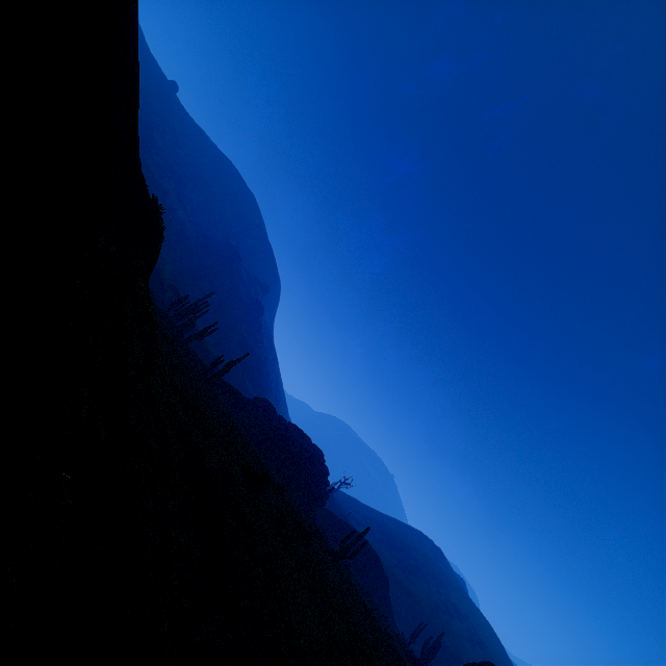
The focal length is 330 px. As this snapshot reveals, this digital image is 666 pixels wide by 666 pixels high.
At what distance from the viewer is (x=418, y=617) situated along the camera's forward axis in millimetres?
55875

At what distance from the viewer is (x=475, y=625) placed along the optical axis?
6581 centimetres

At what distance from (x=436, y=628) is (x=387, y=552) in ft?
49.4

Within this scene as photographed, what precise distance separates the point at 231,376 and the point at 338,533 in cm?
3420

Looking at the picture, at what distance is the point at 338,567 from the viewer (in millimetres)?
19906

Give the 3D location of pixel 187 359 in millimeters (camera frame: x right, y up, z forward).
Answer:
(-10354, -1893, 23750)

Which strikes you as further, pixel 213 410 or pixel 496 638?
pixel 496 638

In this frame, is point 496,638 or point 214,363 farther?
point 496,638

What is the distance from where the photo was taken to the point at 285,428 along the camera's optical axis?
35938mm

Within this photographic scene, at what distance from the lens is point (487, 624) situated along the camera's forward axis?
235 feet

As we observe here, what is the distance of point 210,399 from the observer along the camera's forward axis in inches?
756

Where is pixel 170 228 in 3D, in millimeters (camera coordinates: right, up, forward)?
(-32828, 21081, 67125)

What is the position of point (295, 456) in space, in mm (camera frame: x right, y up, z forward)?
(-3825, -12417, 33531)

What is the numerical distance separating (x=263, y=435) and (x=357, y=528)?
5159 centimetres

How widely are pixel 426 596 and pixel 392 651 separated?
59044 mm

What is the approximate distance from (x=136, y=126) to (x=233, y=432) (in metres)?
13.4

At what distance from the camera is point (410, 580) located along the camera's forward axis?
209 ft

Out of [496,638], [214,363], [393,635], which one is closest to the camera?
[214,363]

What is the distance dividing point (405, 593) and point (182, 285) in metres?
68.7

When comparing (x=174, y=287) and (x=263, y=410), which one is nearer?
(x=263, y=410)

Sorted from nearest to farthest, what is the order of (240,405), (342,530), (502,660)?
1. (240,405)
2. (342,530)
3. (502,660)

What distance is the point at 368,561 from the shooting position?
39.2 metres

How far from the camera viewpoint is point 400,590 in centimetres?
5884
